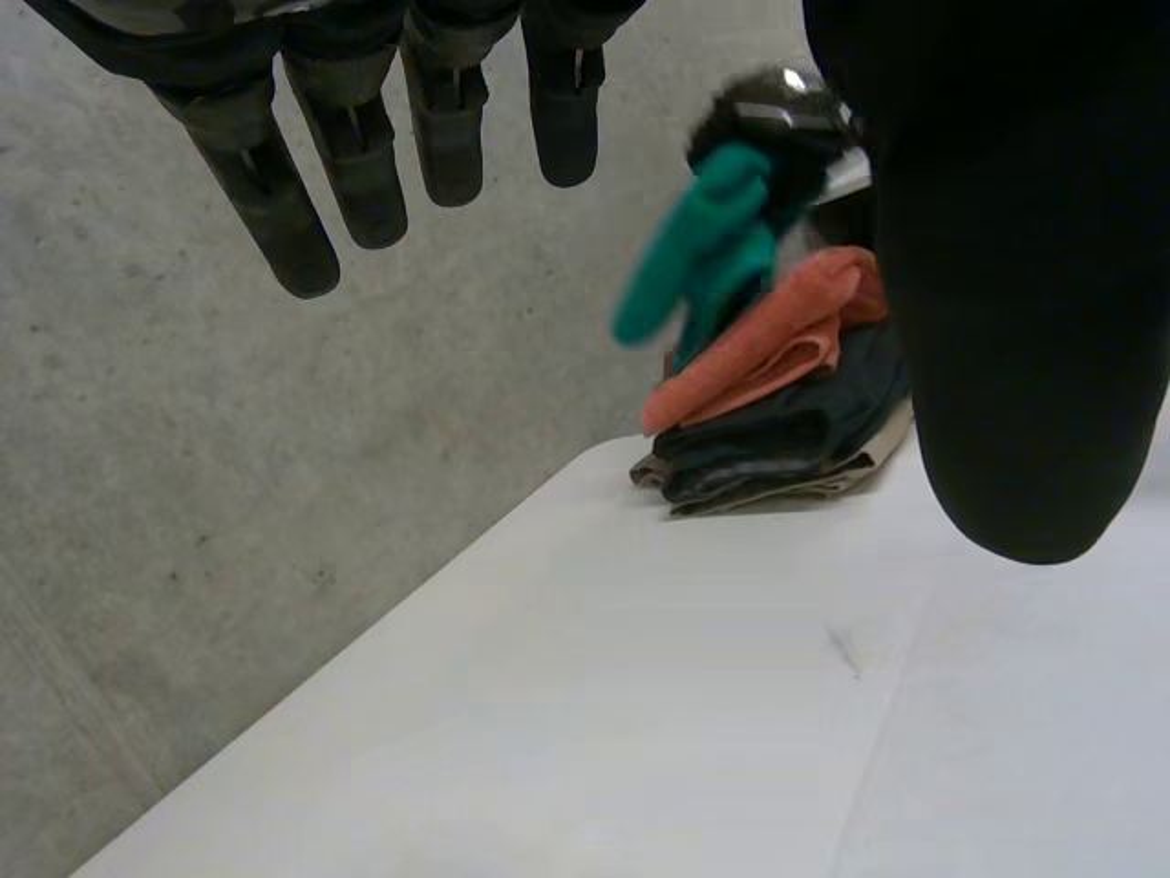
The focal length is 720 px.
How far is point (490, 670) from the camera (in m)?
0.555
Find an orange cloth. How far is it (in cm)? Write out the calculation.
Location: (787, 339)
Edges: (738, 320), (793, 383)
Apparent size = sqrt((793 - 738)^2 + (383 - 320)^2) = 84 px
Physical size ≈ 6.7 cm
Depth = focal length * physical size / apparent size = 720 * 6.7 / 84 = 57.4 cm
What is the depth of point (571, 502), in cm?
84.4
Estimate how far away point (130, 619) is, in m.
0.591
